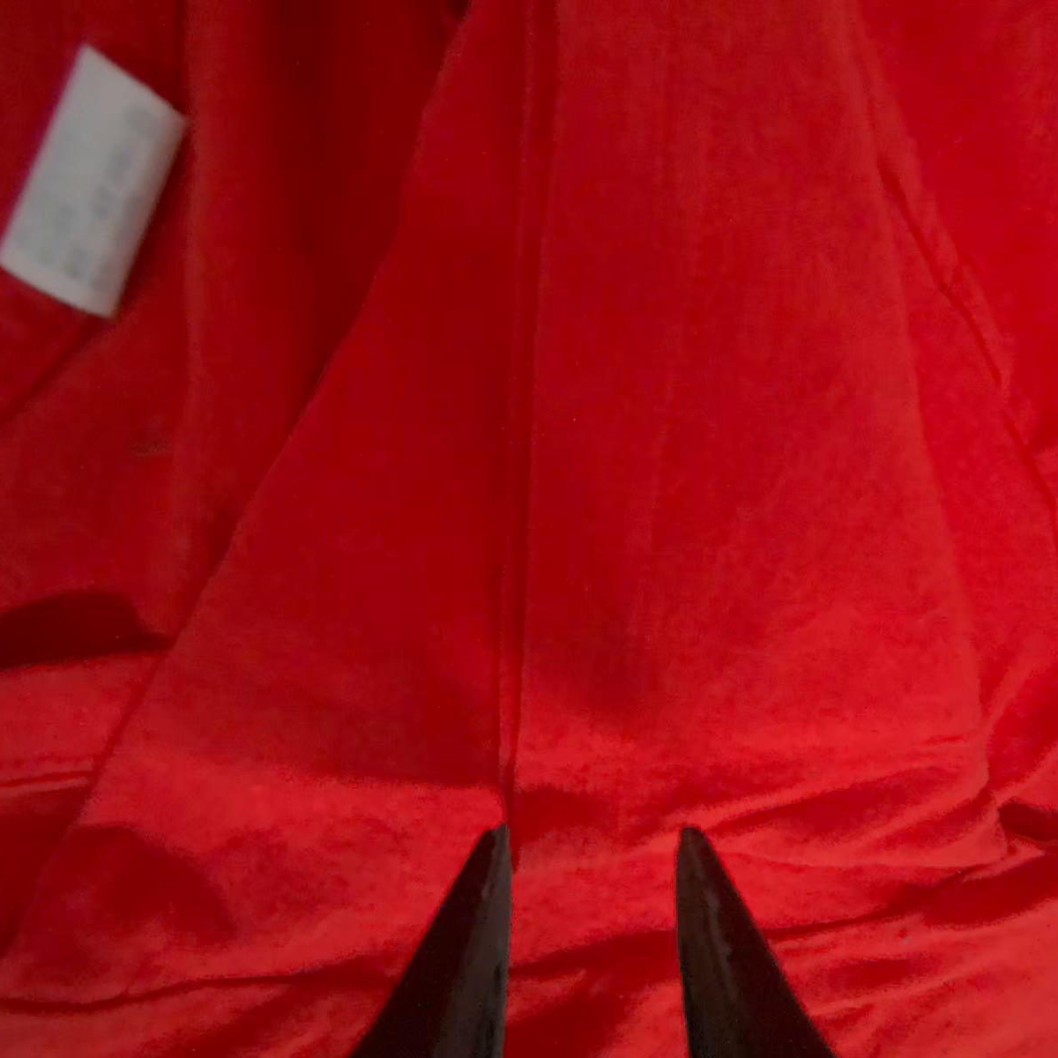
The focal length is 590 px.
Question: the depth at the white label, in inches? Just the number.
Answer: 2.8

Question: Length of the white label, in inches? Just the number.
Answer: 1.0

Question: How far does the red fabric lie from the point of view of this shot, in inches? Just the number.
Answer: 3.8

